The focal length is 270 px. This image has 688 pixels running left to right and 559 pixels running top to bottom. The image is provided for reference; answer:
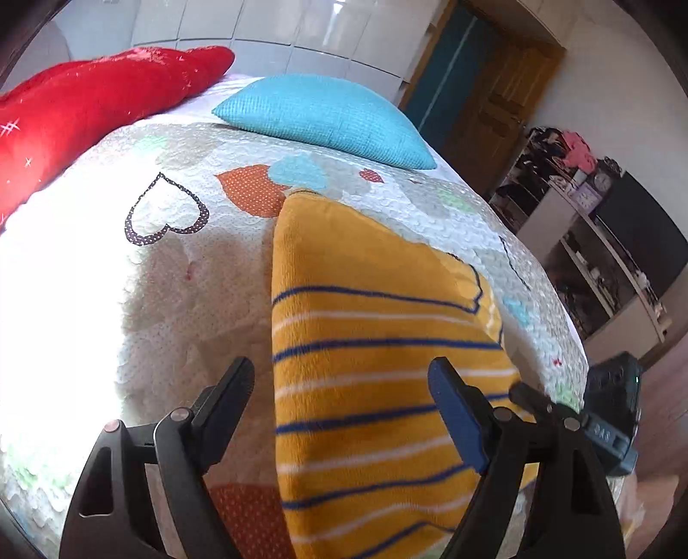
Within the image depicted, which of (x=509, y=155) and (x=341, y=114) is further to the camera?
(x=509, y=155)

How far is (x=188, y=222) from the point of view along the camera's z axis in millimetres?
241

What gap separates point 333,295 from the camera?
169 millimetres

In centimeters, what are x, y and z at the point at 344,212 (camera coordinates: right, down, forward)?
(0.3, -7.3, 24.9)

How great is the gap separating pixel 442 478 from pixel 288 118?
0.500 m

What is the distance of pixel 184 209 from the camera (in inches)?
9.88

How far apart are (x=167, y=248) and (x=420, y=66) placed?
111.98 inches

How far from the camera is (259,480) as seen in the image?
0.405 feet

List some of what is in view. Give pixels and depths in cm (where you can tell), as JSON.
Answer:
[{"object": "wooden door", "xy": [494, 102], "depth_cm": 191.7}, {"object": "quilted bed cover", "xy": [171, 275], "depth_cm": 19.5}, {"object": "yellow knit garment", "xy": [379, 344], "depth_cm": 15.4}, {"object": "turquoise cushion", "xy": [326, 115], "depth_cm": 38.9}, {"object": "red plush cushion", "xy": [94, 107]}]

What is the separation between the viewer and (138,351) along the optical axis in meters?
0.145

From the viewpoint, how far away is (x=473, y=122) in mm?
2254

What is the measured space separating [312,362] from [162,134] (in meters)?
0.454

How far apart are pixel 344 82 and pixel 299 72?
1469 mm

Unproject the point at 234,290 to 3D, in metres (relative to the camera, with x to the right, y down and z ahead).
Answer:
(-0.088, 0.003, 0.208)

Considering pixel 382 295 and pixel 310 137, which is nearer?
pixel 382 295

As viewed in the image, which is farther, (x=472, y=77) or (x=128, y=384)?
(x=472, y=77)

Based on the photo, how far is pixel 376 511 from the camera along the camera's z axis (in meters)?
0.095

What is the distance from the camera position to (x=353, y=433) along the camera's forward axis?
0.117 m
